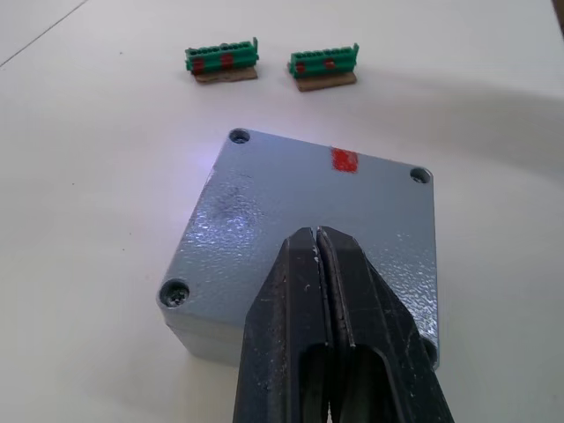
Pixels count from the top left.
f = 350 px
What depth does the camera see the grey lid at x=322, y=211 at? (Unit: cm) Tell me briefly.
In this image, the depth of the grey lid at x=322, y=211 is roughly 10.9 centimeters.

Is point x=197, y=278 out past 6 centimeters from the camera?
yes

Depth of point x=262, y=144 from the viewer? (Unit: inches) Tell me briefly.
In this image, the depth of point x=262, y=144 is roughly 4.9 inches.

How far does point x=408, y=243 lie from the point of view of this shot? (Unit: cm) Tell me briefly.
The estimated depth of point x=408, y=243 from the camera is 10.6 centimeters.

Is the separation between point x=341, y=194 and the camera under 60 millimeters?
no

